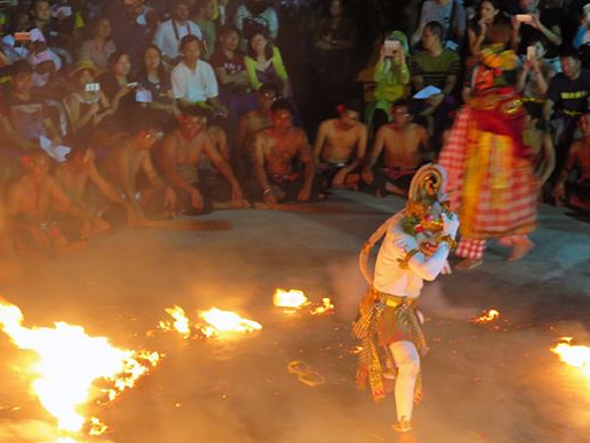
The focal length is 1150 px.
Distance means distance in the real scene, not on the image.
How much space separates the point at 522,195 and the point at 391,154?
2.73 meters

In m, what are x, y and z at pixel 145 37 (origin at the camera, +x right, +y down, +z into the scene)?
(-1.61, -1.98, 12.39)

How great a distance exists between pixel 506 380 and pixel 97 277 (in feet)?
11.6

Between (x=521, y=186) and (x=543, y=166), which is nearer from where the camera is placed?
(x=521, y=186)

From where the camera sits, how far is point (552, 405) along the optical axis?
22.5 ft

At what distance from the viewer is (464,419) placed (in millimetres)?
6642

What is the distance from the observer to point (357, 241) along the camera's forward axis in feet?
33.4

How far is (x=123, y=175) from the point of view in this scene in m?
10.5

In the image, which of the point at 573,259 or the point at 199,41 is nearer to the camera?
the point at 573,259

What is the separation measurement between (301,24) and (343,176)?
3.29m

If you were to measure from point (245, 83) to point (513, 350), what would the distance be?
5.52 m

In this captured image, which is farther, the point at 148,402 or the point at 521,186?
the point at 521,186

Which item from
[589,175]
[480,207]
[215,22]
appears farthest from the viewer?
[215,22]

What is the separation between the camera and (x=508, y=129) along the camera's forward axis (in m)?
8.83

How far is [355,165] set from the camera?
1185 cm

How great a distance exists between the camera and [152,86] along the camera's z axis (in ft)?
38.3

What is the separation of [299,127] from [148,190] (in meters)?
1.85

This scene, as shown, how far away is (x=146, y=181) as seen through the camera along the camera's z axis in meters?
10.8

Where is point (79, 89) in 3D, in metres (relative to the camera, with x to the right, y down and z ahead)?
(-2.14, -1.31, 11.44)

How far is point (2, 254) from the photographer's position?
932cm

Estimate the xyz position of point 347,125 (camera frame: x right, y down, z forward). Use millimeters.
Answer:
(546, -985, 11825)

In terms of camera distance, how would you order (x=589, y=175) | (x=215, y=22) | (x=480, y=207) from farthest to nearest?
1. (x=215, y=22)
2. (x=589, y=175)
3. (x=480, y=207)

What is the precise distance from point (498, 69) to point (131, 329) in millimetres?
3327
